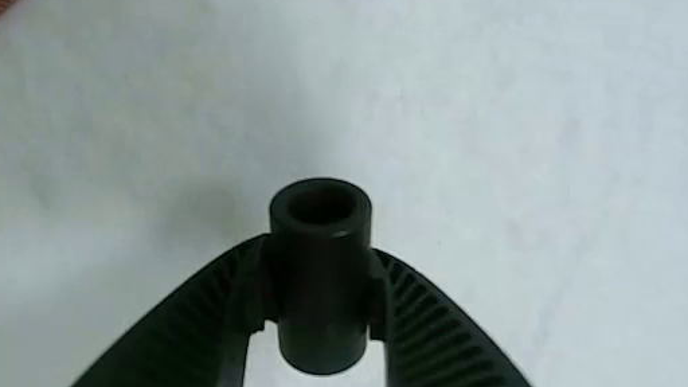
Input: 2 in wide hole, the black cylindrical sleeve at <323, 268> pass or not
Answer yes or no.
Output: yes
